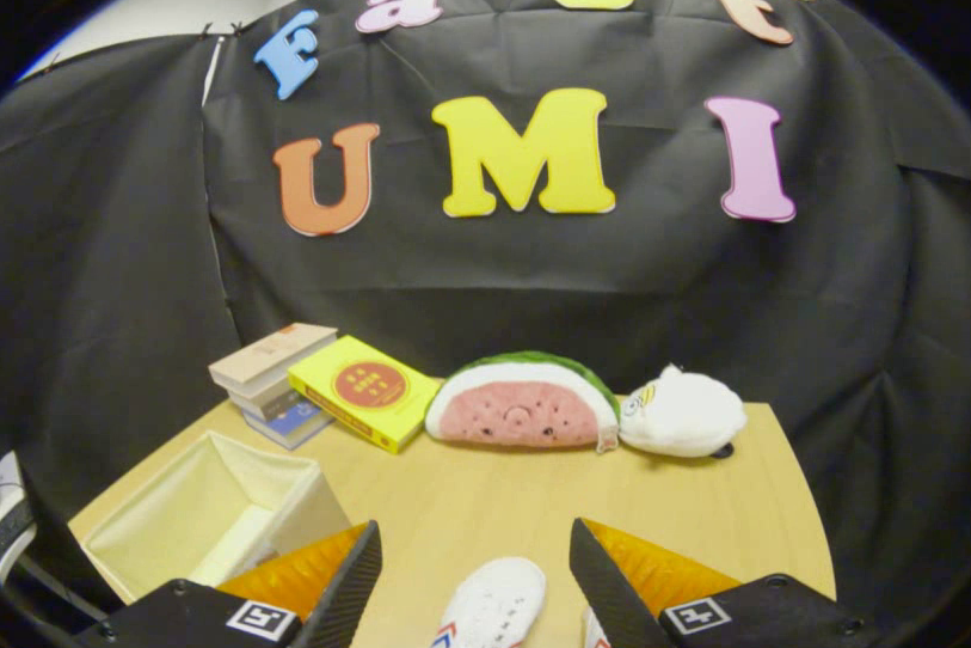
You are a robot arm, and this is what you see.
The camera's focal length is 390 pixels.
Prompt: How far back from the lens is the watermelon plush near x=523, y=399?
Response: 0.557 m

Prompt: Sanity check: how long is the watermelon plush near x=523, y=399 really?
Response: 0.277 m

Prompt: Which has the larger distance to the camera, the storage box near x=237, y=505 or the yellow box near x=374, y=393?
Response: the yellow box

